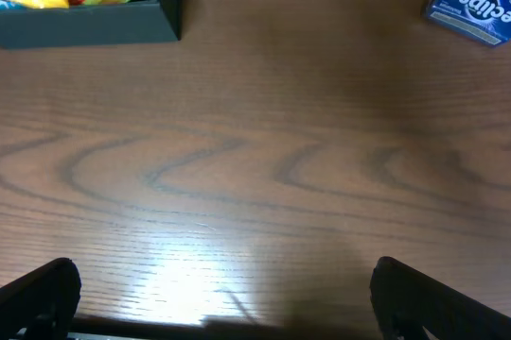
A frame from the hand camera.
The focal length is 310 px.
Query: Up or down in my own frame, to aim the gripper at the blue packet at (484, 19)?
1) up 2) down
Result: 1)
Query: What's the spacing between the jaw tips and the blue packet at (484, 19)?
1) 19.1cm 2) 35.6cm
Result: 2)
